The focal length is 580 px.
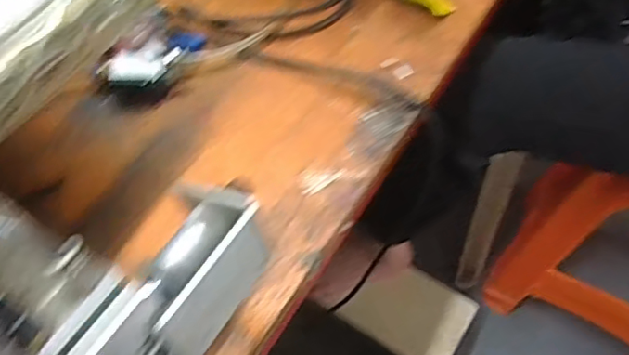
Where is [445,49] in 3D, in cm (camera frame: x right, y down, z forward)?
(10.5, -10.3, 48.6)

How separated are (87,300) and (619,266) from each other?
4.206 ft

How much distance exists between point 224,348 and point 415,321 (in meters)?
0.62

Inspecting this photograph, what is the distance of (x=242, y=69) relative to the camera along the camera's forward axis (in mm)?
454

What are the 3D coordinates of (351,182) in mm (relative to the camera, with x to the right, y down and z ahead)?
(24, 4, 399)

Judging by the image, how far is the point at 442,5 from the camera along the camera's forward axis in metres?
0.52

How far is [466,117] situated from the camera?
24.87 inches

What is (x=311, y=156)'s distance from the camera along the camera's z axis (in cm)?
40.8

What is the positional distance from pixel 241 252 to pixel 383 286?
0.64 metres

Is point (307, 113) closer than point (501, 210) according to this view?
Yes

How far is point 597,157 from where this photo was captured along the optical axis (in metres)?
0.70

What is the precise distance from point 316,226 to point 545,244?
2.452 ft

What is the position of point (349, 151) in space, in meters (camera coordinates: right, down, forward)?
(0.024, -0.018, 0.417)

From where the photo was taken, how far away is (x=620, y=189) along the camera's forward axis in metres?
0.88

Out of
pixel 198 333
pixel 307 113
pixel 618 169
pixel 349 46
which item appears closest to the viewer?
pixel 198 333

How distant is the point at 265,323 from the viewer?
13.19 inches

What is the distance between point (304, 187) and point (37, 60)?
190 millimetres

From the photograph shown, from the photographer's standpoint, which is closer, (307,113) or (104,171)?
(104,171)

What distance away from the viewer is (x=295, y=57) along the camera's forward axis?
1.560 feet

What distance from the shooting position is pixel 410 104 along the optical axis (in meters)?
0.45

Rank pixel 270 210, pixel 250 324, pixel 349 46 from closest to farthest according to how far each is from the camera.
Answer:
pixel 250 324 → pixel 270 210 → pixel 349 46

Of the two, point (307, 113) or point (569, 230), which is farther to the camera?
point (569, 230)

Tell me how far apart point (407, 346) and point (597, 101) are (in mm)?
426
